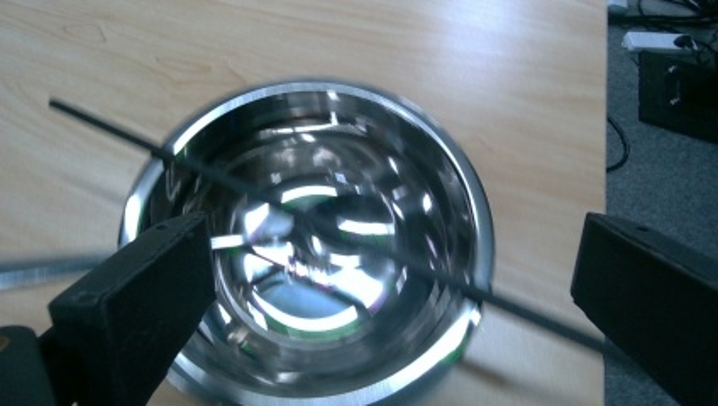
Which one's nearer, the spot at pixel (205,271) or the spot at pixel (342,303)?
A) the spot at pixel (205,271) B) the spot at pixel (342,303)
A
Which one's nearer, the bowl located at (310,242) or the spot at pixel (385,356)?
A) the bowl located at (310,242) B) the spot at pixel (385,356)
B
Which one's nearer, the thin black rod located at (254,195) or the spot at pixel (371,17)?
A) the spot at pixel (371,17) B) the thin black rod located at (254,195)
B
